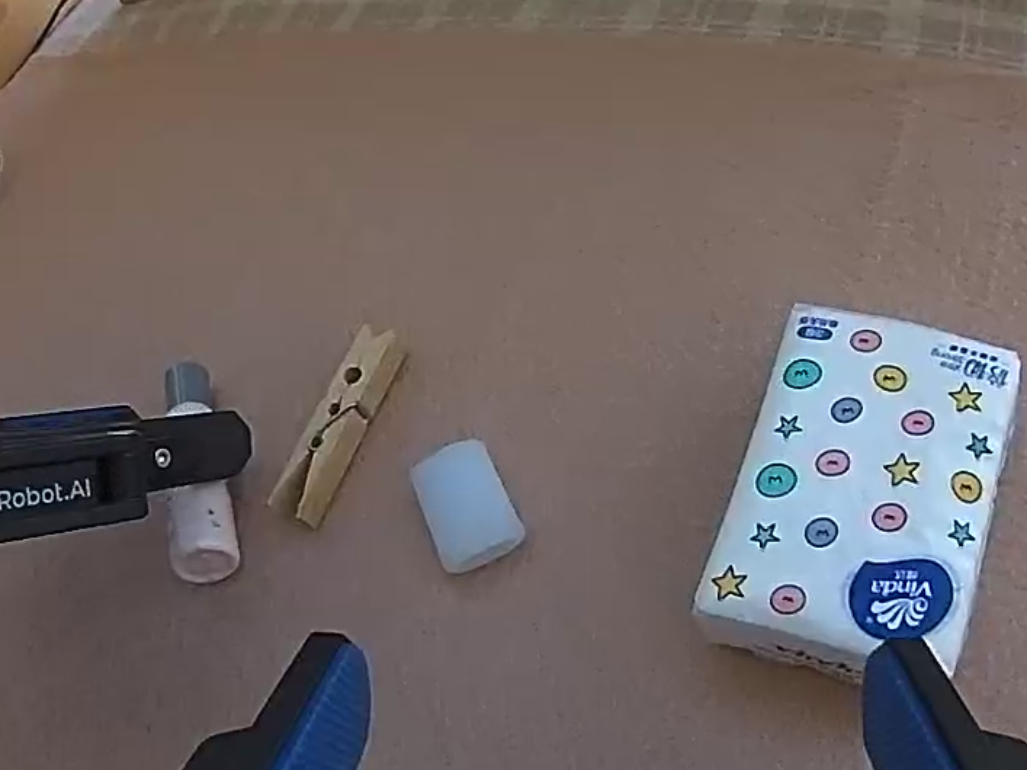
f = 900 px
Which way should the camera turn, right or left, for the tissue pack to still be visible after whatever is at the centre of the current view has left the frame?
Right

Suppose the tissue pack gets nudged to the right in the picture; would it end up more centred?
No

